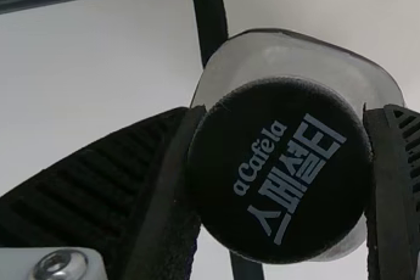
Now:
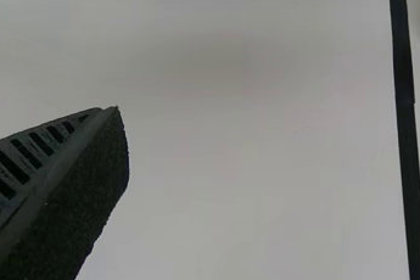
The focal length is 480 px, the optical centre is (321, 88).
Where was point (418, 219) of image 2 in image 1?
out of view
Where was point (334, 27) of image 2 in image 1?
[109, 109]
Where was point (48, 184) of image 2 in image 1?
on the gripper
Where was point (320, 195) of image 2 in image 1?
out of view
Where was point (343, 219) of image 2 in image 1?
out of view
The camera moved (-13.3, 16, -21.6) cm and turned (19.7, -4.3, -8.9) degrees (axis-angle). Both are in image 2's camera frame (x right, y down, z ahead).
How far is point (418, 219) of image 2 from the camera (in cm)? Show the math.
In image 1: out of view, so can't triangulate
Depth ≈ 42.5 cm
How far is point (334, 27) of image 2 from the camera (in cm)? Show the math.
In image 1: (109, 109)
Lens distortion: small
Corrected for the turn = (109, 109) rotated by (-19.7, 4.3, 8.9) degrees = (125, 247)
Shift in y = 247 - 27 = 220 px
Pixels from centre = 247 - 88 = 159 px
Depth = (focal length · move down - pixels from centre · move ahead) / shift = (480 · 16 - 159 · (-21.6)) / 220 = (7680 - (-3434.4)) / 220 = 11114.4 / 220 = 50.5 cm
